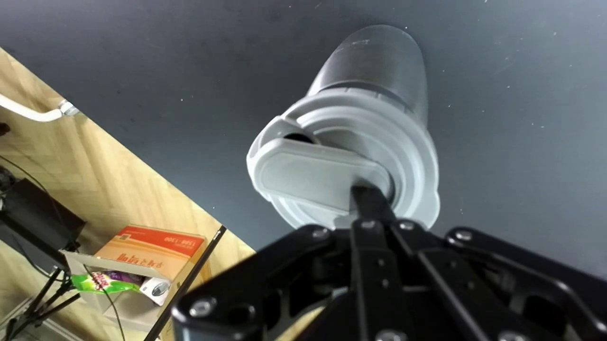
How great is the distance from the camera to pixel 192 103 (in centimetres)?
44.9

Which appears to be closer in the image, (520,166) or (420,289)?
(420,289)

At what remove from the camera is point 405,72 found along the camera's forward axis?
23.0 centimetres

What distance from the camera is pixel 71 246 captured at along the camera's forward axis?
1747 mm

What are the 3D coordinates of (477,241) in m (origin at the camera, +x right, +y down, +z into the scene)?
(0.058, 0.023, 0.117)

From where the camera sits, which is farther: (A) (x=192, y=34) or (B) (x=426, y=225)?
(A) (x=192, y=34)

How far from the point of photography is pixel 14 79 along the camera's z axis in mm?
1425

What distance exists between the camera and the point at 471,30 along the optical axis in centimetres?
33.9

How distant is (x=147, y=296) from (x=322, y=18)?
5.137 ft

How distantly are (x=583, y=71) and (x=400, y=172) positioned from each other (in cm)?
30.0

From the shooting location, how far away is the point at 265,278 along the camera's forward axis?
96mm

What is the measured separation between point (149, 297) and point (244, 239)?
1.251 metres

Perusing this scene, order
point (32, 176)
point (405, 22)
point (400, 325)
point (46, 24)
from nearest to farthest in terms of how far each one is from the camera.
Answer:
1. point (400, 325)
2. point (405, 22)
3. point (46, 24)
4. point (32, 176)

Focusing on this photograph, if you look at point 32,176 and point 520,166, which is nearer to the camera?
point 520,166

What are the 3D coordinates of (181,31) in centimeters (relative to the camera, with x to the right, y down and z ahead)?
(-14.4, -16.5, 40.6)

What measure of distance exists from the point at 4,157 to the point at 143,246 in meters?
0.835

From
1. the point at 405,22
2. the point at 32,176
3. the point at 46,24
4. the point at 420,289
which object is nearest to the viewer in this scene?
the point at 420,289

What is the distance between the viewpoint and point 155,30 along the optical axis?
41.3cm

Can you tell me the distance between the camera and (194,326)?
0.260 ft

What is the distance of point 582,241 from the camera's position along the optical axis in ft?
1.383

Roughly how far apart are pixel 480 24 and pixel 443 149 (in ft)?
0.443

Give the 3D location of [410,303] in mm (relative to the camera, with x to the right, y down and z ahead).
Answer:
(27, 34, 90)

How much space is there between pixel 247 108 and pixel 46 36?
27.8 cm
